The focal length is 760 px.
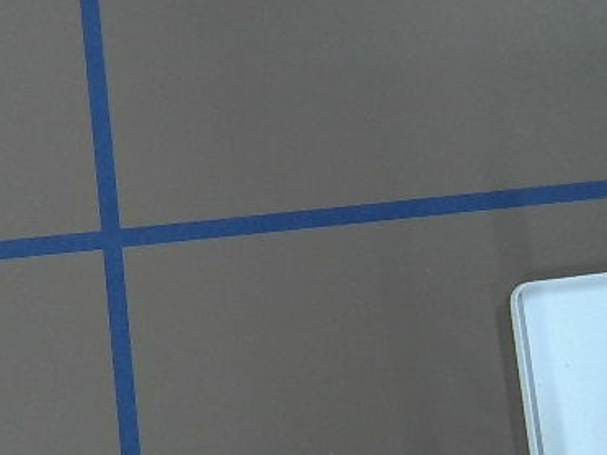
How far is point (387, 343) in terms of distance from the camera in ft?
1.34

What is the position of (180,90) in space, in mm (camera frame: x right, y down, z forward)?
(-67, -74, 413)

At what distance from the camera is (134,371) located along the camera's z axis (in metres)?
0.39

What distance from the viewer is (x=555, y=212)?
0.43 metres

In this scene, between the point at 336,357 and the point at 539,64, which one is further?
the point at 539,64

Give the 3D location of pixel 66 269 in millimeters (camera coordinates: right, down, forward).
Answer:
(-125, 22, 394)

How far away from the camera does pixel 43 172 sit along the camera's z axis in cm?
39.9

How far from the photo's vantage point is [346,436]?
401mm

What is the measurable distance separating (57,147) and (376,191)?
173 mm

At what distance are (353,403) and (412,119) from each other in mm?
159

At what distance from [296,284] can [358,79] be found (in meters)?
0.12

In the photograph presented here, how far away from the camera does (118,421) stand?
0.39 meters

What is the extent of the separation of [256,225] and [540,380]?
0.573 feet

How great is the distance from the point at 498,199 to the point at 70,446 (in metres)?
0.27

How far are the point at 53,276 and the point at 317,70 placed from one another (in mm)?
181

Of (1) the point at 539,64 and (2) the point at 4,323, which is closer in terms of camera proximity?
(2) the point at 4,323

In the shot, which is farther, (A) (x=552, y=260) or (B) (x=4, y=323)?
(A) (x=552, y=260)

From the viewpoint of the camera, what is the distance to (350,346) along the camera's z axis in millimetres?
407

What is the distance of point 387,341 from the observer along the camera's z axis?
41.0cm

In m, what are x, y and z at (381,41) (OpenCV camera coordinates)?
(0.043, -0.103, 0.430)

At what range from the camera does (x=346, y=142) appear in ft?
1.38
